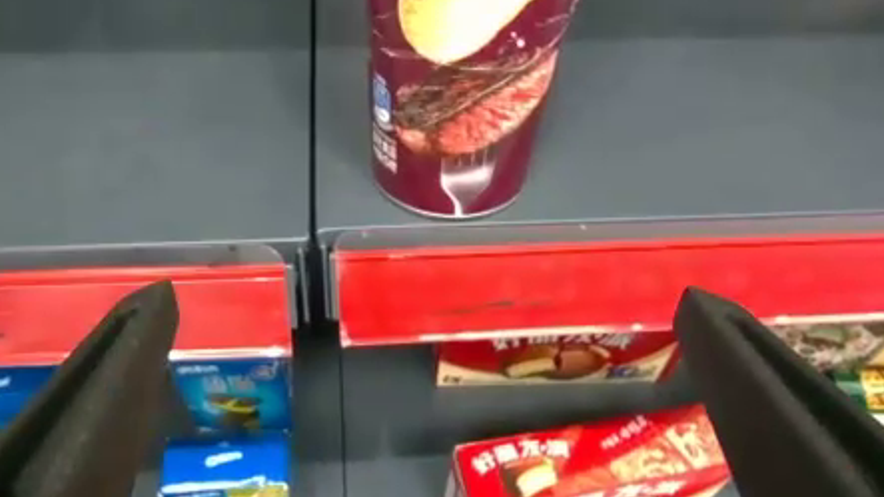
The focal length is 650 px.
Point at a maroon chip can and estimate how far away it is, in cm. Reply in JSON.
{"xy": [469, 22], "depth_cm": 19.2}
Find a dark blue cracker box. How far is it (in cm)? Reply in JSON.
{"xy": [224, 476], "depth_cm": 46.9}
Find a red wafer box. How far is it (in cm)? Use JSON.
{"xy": [543, 486], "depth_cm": 49.0}
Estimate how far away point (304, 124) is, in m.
0.288
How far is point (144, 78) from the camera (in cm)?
30.9
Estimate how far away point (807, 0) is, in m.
0.336
